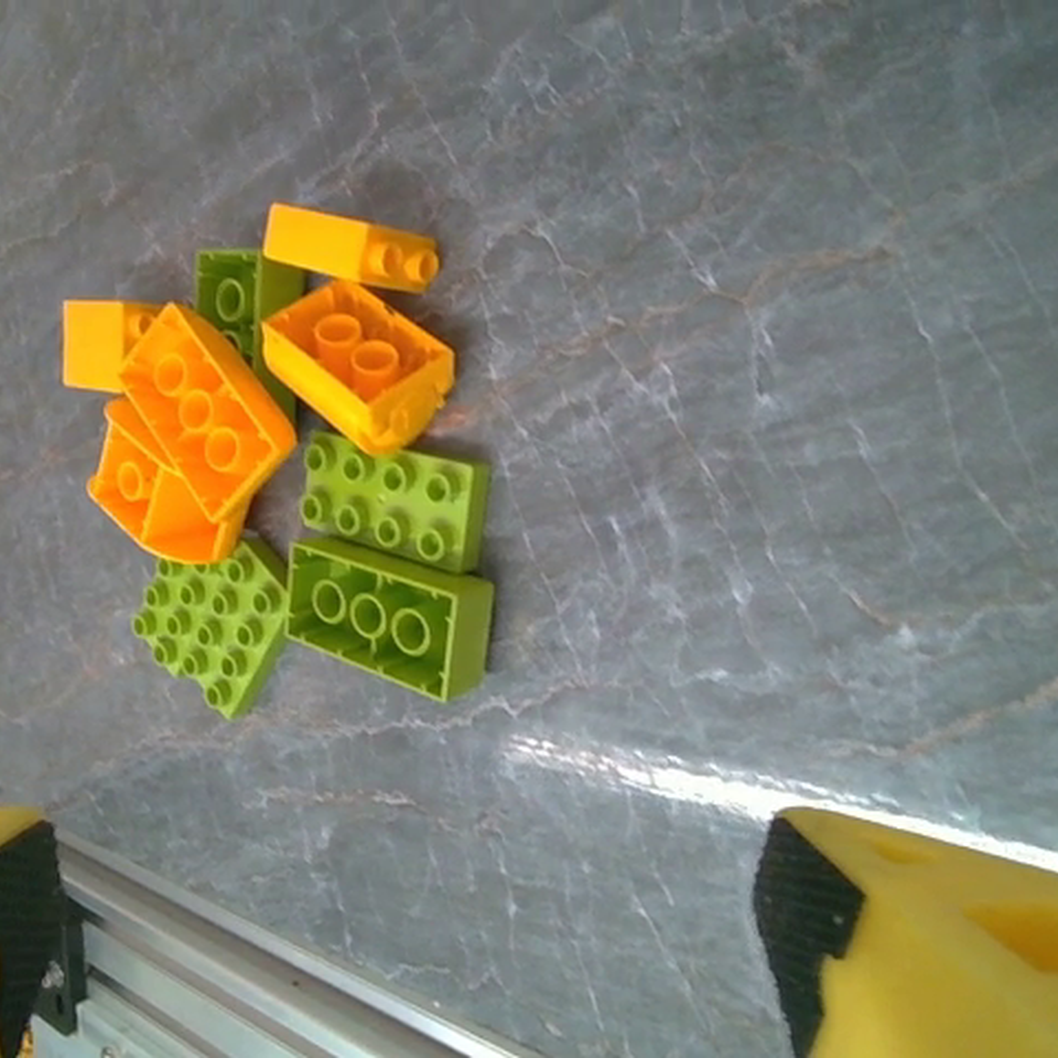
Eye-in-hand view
Is the green brick located at (406, 622) narrow enough to go between the gripper's fingers at their full opening of 5 centimetres?
yes
Is the orange lego located at (329, 243) less broad than 3 centimetres?
yes
In image coordinates, must the green brick located at (406, 622) move up or down to reach the orange lego located at (329, 243)?
up
